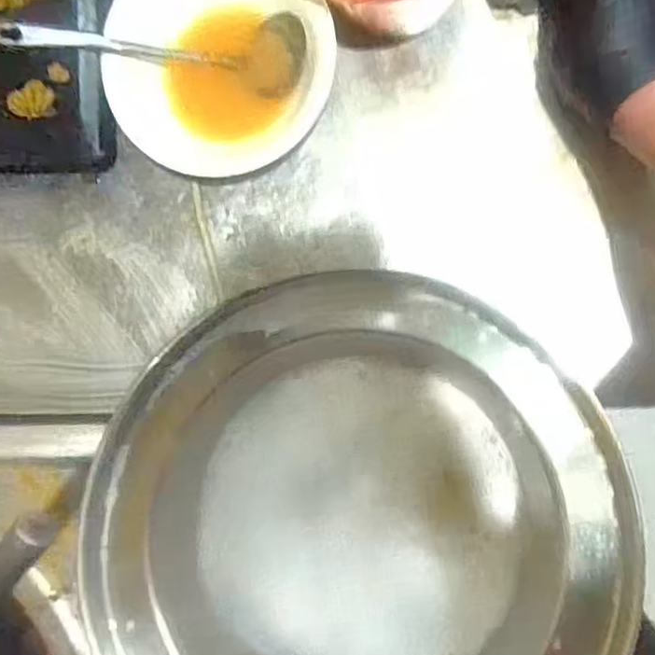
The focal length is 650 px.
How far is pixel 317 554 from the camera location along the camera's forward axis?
44.0 cm

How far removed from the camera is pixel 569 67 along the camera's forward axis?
0.48 meters

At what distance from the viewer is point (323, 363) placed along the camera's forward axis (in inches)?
17.06

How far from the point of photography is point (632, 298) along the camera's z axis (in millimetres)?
495

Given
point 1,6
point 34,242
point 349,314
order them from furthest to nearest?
point 34,242 → point 1,6 → point 349,314

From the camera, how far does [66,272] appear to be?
1.816 ft

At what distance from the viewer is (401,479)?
0.44 m

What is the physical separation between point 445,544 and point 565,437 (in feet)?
0.41

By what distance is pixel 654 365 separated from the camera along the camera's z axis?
49.7 cm

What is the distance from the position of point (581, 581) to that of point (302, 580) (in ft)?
0.62

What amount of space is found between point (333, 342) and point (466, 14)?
280 mm

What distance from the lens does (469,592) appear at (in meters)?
0.42

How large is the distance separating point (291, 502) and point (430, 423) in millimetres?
110

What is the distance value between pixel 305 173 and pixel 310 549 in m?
0.29

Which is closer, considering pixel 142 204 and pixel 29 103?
pixel 29 103

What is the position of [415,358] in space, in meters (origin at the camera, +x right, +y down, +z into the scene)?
(0.058, 0.021, 0.430)

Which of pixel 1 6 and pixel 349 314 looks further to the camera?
pixel 1 6

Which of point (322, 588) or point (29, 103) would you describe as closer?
point (322, 588)

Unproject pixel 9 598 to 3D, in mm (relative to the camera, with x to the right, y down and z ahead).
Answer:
(-275, 235, 556)

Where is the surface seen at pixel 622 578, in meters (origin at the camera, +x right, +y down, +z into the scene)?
(0.155, 0.132, 0.330)

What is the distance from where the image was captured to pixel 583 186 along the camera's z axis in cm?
49.9

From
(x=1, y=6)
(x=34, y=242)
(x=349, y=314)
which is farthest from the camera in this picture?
(x=34, y=242)

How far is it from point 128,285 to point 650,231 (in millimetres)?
411
